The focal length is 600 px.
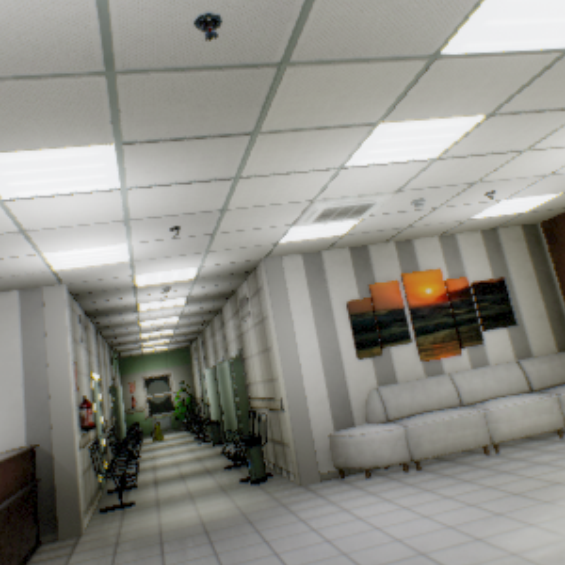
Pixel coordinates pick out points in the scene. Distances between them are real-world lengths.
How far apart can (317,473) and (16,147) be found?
6632mm

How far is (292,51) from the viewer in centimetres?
333

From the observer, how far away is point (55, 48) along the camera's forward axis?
2883 mm

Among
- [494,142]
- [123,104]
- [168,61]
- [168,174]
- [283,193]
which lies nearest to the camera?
[168,61]

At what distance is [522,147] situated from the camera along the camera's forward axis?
5963 mm

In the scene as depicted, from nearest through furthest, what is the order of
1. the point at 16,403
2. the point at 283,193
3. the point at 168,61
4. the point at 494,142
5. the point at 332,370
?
1. the point at 168,61
2. the point at 494,142
3. the point at 283,193
4. the point at 16,403
5. the point at 332,370

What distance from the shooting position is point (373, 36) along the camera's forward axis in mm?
3303

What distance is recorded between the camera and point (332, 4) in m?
2.91

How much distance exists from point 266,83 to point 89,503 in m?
8.06

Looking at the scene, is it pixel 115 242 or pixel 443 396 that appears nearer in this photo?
pixel 115 242

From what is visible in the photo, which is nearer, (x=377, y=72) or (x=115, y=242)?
(x=377, y=72)

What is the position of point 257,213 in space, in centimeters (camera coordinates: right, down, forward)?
(-29, -81, 672)

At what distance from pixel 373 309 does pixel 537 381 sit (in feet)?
9.10

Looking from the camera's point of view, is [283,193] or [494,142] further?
[283,193]

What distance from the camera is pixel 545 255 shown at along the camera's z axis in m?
10.5

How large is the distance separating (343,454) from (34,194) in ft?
18.8

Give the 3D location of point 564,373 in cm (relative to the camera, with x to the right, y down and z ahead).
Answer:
(445, 136, 990)

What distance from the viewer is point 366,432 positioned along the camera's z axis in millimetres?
8638

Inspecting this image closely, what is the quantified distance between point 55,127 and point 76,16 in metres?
1.23

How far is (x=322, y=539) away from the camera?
6.10 m

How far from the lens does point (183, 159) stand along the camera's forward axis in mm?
4690

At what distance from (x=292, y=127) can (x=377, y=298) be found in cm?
560

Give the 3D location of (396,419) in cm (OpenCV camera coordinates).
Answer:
(165, 190, 918)
